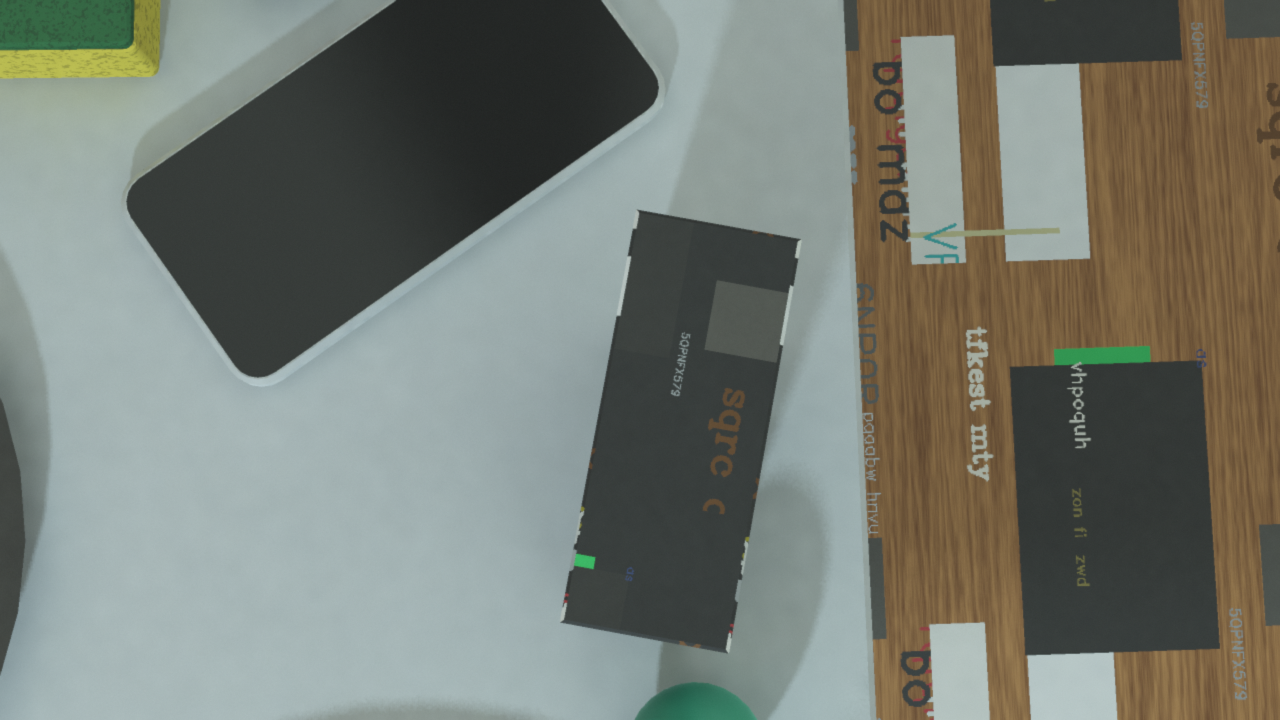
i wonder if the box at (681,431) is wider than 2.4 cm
yes
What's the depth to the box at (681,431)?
about 44.0 cm
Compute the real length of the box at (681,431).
about 8.9 cm
